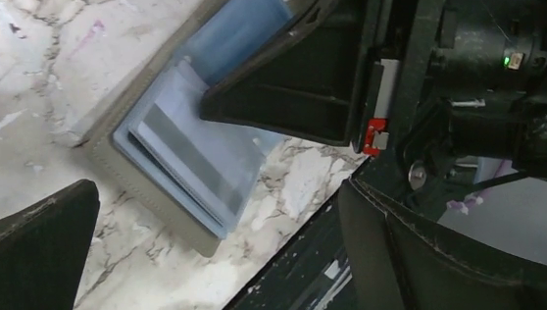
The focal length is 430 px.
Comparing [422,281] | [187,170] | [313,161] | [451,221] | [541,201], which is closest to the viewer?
[422,281]

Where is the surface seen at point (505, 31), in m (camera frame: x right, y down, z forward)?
(0.099, -0.053, 0.187)

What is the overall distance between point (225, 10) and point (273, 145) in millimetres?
96

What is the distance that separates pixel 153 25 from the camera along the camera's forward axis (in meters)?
0.227

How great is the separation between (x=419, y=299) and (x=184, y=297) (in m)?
0.205

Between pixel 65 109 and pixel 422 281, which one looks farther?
pixel 65 109

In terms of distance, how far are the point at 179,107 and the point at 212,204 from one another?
59 mm

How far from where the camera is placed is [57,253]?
4.34 inches

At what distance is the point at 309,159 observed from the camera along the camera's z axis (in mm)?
327

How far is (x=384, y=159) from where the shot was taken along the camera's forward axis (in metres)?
0.396

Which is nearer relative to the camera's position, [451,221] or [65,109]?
[65,109]

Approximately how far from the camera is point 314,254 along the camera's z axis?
346mm

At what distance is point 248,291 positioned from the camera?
304mm

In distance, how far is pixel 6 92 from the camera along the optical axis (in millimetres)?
183

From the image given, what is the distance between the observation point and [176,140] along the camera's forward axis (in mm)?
222

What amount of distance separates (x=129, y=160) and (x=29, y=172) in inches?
1.87

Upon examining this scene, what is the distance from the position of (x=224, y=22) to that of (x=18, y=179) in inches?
5.42

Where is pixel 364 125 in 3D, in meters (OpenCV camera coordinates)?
(0.042, -0.014, 0.202)

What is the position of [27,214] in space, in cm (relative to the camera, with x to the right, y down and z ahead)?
(-6.1, 1.5, 10.2)

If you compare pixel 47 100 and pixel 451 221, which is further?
pixel 451 221

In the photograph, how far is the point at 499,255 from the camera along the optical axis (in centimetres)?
8.7

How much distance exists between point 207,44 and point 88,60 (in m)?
0.067

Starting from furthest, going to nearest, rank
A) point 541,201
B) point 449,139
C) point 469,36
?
point 541,201 → point 449,139 → point 469,36
